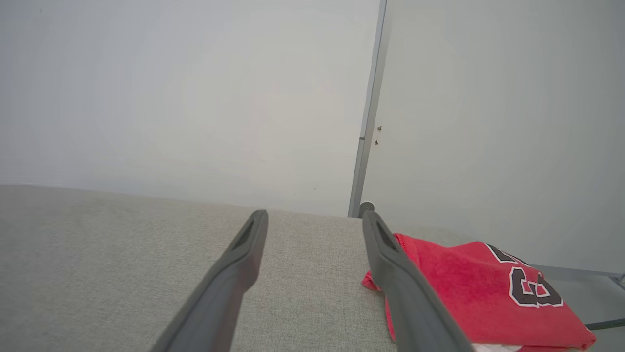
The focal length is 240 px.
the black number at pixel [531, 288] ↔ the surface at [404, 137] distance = 37.3 cm
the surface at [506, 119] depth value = 53.0 cm
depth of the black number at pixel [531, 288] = 26.5 cm
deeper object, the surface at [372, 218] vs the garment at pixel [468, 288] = The garment at pixel [468, 288]
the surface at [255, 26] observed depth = 42.8 cm
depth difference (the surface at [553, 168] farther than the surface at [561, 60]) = 10.2 cm
